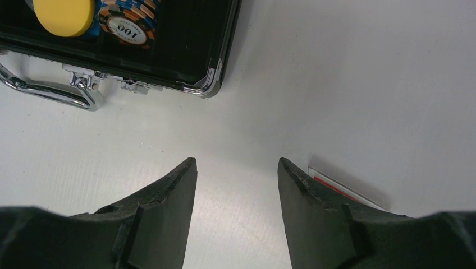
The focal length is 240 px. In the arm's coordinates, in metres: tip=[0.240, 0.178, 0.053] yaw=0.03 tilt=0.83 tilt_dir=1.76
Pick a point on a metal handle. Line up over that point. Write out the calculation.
Metal handle: at (88, 101)
Where the gripper would land: (248, 150)
Error right in the image ≈ -0.127 m
Error up in the image ≈ 0.040 m
Image right, in the arm's axes = (cos(yaw), sin(yaw)) = (cos(0.03), sin(0.03)) = (1.000, 0.030)
Image up, in the arm's axes = (-sin(yaw), cos(yaw)) = (-0.030, 1.000)
Move = error right · image right + error up · image up = -0.127 · (1.000, 0.030) + 0.040 · (-0.030, 1.000) = (-0.128, 0.036) m
Goal = tip + move = (0.240, 0.178) + (-0.128, 0.036) = (0.112, 0.214) m
Distance to move = √((-0.128)² + 0.036²) = 0.133 m
Lined up before the move (within 0.02 m)? 0.133 ≥ 0.02, so no
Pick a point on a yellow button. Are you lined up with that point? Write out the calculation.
Yellow button: at (65, 16)
Where the gripper would land: (248, 150)
Error right in the image ≈ -0.138 m
Error up in the image ≈ 0.104 m
Image right, in the arm's axes = (cos(yaw), sin(yaw)) = (cos(0.03), sin(0.03)) = (1.000, 0.030)
Image up, in the arm's axes = (-sin(yaw), cos(yaw)) = (-0.030, 1.000)
Move = error right · image right + error up · image up = -0.138 · (1.000, 0.030) + 0.104 · (-0.030, 1.000) = (-0.141, 0.100) m
Goal = tip + move = (0.240, 0.178) + (-0.141, 0.100) = (0.099, 0.278) m
Distance to move = √((-0.141)² + 0.100²) = 0.173 m
Lined up (within 0.02 m)? 0.173 ≥ 0.02, so no
